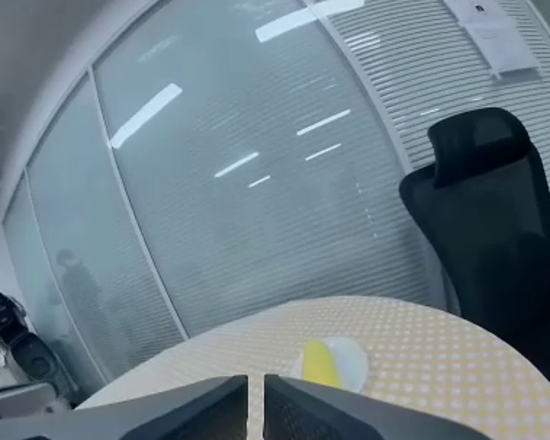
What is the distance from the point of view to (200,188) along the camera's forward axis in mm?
864

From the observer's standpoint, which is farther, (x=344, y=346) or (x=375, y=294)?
(x=375, y=294)

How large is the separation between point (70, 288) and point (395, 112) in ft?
6.727

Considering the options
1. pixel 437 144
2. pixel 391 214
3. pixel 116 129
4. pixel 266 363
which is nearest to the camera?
pixel 266 363

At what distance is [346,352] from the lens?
1.057ft

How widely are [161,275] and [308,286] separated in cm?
67.1

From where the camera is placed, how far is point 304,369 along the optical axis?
28.5 cm

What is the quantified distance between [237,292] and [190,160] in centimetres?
57.5

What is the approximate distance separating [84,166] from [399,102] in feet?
4.996

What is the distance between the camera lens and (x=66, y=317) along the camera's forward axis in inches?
46.13

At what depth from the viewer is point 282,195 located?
79.7 cm

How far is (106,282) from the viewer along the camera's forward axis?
3.337ft

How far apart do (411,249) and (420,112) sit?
1.526ft

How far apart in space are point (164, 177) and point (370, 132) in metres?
0.818

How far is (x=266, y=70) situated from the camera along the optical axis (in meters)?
0.795

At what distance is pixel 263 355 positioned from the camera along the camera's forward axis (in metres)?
0.420

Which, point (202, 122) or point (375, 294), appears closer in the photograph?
point (375, 294)

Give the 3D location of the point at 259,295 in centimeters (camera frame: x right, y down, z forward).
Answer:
(-6.1, 29.5, 82.4)

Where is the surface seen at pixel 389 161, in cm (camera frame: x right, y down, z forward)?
(38.2, -20.4, 71.7)

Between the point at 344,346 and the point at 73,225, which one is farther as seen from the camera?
the point at 73,225

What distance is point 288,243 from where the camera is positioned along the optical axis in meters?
0.796

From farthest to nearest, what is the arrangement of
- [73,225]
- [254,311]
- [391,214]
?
1. [73,225]
2. [254,311]
3. [391,214]

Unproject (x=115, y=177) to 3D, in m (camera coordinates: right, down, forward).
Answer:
(-0.790, -0.247, 0.963)
